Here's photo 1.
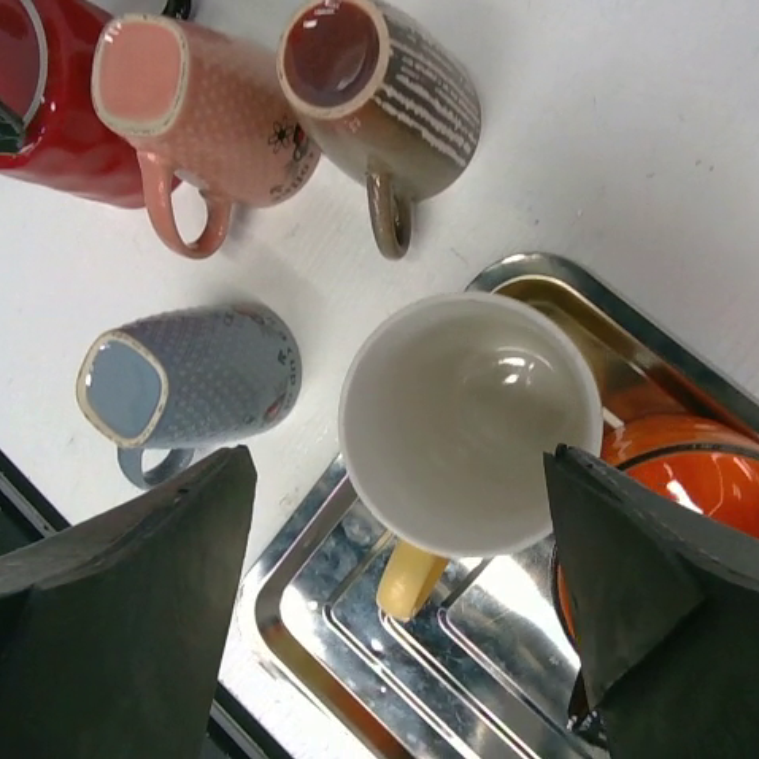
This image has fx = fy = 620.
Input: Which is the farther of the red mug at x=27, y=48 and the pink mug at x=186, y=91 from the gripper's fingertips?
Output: red mug
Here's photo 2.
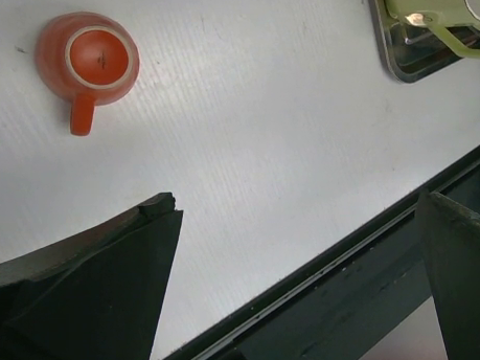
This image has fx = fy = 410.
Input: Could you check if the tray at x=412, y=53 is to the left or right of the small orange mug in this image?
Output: right
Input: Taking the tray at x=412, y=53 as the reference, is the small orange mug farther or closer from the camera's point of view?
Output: closer
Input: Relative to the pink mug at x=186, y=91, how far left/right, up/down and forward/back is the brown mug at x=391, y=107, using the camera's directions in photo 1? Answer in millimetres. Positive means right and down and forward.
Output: [74, 11, -12]
